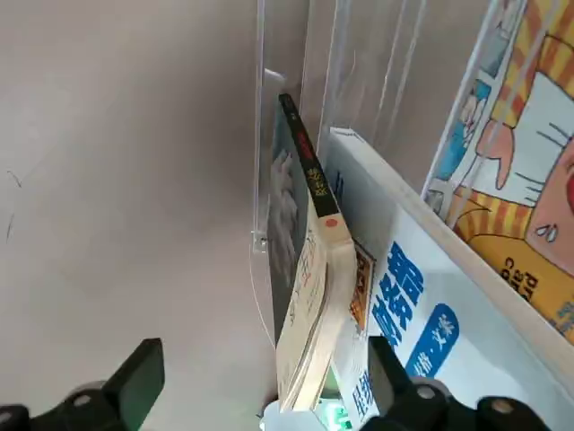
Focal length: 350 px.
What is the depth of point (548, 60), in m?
0.122
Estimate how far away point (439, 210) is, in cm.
17.5
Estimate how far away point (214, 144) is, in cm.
34.7
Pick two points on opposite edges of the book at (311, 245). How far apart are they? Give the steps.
Real size ≈ 18.2 cm
Edge pixels: (303, 126), (321, 389)
Apparent size = √((321 - 303)² + (389 - 126)²) = 264 px
